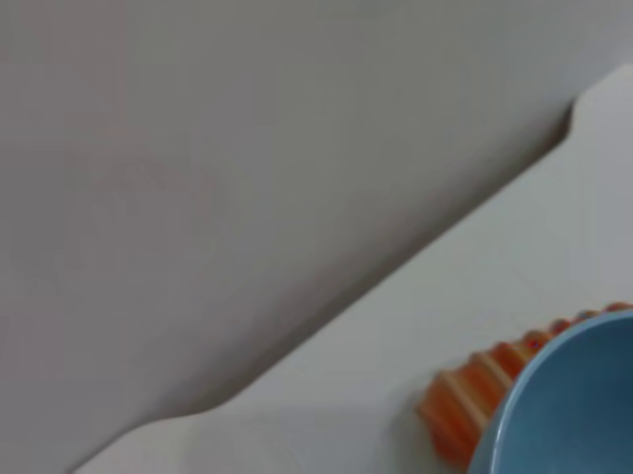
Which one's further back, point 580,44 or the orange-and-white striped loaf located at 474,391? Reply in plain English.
Point 580,44.
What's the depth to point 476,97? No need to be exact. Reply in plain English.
That's 38cm.
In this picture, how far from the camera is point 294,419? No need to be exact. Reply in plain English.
Close to 33cm.
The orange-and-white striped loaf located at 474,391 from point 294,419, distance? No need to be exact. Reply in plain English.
Close to 10cm.
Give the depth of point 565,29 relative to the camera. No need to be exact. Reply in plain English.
It's roughly 40cm from the lens.
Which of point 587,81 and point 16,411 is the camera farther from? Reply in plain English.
Point 587,81.
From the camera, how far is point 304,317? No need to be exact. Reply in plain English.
I'd say 40cm.
